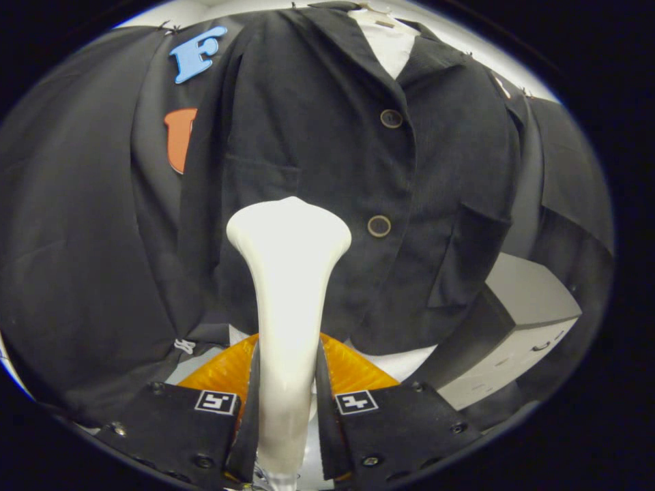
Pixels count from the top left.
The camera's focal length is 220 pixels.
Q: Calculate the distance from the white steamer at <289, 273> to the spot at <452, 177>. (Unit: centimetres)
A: 17.8
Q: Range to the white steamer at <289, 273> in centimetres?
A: 12.1
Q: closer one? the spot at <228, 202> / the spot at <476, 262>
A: spot at <228, 202>
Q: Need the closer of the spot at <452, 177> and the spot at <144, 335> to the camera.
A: spot at <452, 177>
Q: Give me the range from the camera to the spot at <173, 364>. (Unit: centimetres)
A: 83.9
